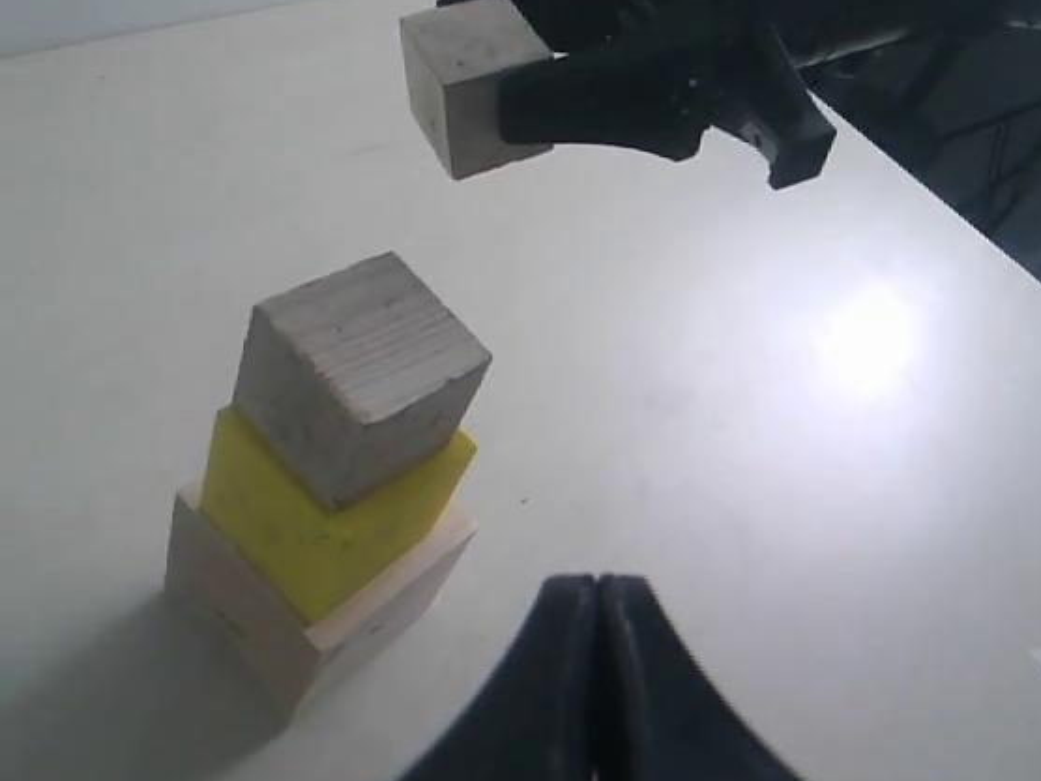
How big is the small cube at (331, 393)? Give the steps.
True size ≈ 6.7 cm
Endpoints: (272, 446), (437, 299)
Apparent size = √((437 − 272)² + (446 − 299)²) = 221 px
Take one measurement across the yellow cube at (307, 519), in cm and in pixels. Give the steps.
True size ≈ 7.9 cm
Endpoints: (202, 509), (429, 531)
Apparent size = √((429 − 202)² + (531 − 509)²) = 228 px
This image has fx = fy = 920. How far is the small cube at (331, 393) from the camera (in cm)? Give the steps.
Depth = focal length × true size / apparent size = 920 × 6.7 / 221 = 27.9 cm
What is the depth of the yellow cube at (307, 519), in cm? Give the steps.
Depth = focal length × true size / apparent size = 920 × 7.9 / 228 = 31.9 cm
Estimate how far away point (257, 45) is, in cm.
61.6
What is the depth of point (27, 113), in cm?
50.8
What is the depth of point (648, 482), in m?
0.522
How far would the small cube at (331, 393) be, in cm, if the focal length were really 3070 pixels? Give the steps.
Depth = focal length × true size / apparent size = 3070 × 6.7 / 221 = 93.1 cm
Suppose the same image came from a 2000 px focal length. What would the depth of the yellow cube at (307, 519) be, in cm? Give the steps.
Depth = focal length × true size / apparent size = 2000 × 7.9 / 228 = 69.3 cm
